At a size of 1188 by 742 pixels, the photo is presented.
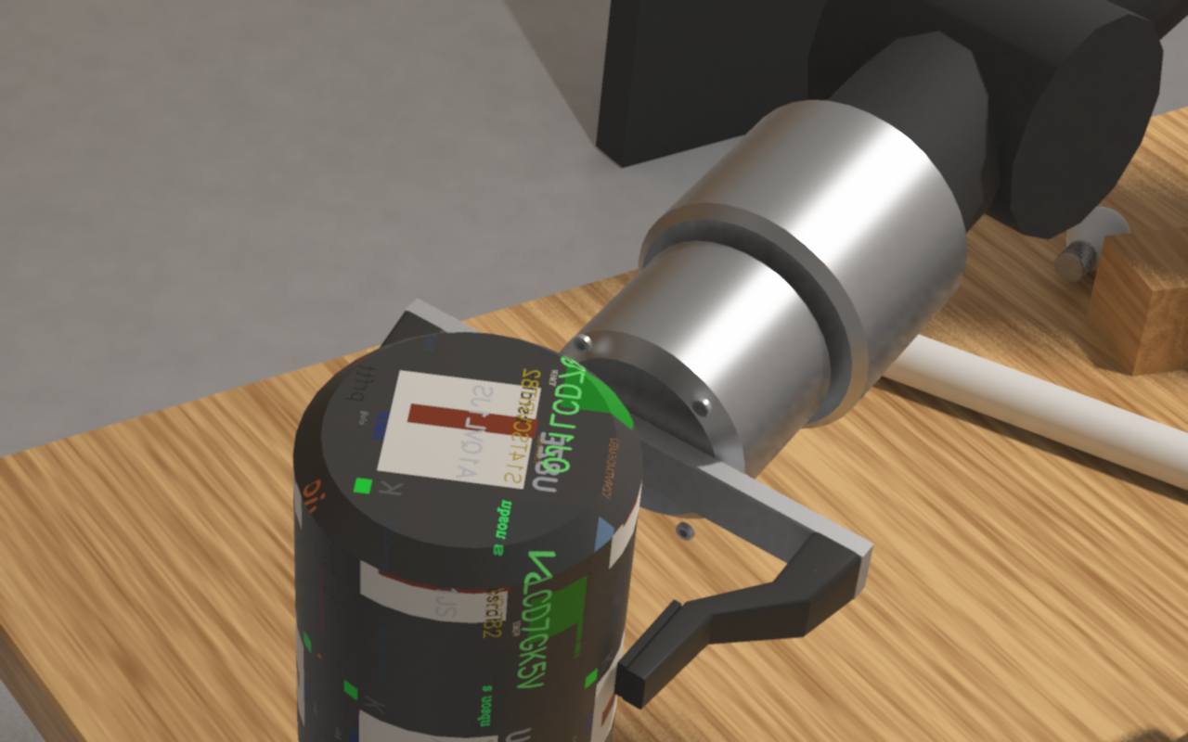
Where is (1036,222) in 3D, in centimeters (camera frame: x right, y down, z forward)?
(12.2, -4.1, 76.8)

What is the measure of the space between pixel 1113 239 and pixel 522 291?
1614 millimetres

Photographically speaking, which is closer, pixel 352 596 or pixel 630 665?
pixel 352 596

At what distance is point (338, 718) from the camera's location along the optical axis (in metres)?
0.616

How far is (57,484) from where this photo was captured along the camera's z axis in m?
1.235

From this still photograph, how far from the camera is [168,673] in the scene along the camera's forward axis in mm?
1140

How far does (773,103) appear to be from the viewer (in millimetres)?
3281

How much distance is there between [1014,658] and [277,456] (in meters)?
0.342

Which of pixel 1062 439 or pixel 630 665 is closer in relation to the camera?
pixel 630 665

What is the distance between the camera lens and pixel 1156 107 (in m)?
3.435

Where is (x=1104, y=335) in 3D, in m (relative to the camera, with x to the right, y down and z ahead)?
(0.257, -0.018, 1.405)

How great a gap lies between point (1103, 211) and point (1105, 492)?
0.670 feet

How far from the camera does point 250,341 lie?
2.847 metres

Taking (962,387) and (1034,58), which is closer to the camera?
(1034,58)

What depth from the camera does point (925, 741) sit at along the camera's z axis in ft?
3.764

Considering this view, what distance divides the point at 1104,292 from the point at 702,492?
774mm

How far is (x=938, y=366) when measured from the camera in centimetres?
133.7
